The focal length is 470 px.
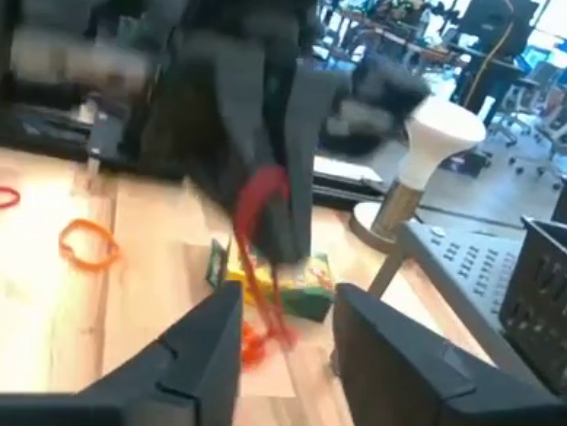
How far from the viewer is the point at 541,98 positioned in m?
4.416

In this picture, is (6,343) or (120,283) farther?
(120,283)

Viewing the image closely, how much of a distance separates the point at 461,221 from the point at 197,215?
2.687m

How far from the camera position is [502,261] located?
314 mm

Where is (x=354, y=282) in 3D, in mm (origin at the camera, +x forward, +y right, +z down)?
(500, 74, 73)

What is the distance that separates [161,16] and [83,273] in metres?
0.253

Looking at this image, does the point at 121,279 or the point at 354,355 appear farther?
the point at 121,279

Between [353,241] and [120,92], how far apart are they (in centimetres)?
44.0

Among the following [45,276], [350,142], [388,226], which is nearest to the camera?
[350,142]

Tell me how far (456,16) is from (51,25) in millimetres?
4403

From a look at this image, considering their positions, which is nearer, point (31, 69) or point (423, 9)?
point (31, 69)

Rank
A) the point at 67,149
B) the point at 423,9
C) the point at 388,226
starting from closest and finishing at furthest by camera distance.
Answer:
the point at 67,149 < the point at 388,226 < the point at 423,9

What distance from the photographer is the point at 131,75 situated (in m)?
0.171

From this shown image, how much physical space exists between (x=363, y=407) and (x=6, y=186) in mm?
449

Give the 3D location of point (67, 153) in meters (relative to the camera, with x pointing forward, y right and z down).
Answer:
(0.514, -0.242, -0.066)

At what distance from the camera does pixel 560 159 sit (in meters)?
4.476

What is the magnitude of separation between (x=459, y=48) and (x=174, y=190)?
13.187 feet

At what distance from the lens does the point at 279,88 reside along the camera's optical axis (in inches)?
7.16

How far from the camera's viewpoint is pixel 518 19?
3798mm

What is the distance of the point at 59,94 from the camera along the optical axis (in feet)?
0.577

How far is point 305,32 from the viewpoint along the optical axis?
0.202 metres

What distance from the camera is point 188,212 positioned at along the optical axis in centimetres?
50.7

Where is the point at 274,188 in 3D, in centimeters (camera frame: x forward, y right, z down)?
(16.0, -0.3, -0.8)
